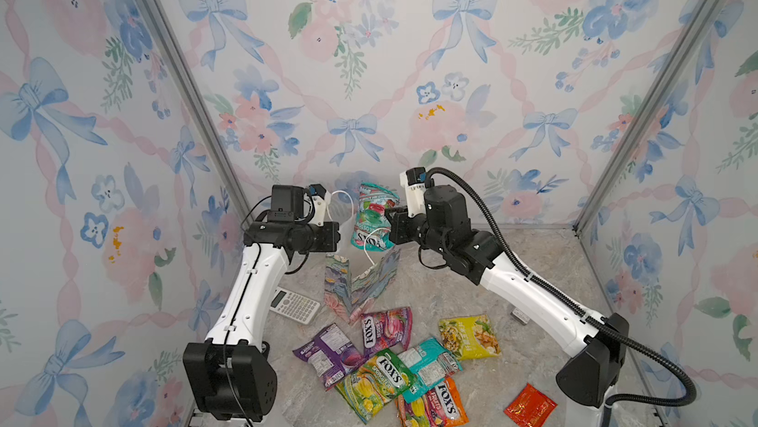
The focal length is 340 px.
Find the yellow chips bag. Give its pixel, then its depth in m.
(471, 337), 0.941 m
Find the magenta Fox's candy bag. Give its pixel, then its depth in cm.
(388, 328), 92.7 cm
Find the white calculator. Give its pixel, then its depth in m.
(288, 304), 1.008 m
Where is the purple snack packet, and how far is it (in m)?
(331, 354), 0.891 m
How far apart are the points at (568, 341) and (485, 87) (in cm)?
70.8
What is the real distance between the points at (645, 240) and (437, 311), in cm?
61.0
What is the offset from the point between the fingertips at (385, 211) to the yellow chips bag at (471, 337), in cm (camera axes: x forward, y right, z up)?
18.0, 23.0, -31.7
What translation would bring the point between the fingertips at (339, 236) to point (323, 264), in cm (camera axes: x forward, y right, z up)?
-1.7, -3.4, -6.9
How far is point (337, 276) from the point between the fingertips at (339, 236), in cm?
10.1
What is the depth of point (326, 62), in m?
0.853
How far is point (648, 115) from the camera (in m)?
0.912
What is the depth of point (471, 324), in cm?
95.8
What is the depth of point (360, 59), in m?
0.854
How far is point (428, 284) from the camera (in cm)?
107.7
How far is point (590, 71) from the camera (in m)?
0.866
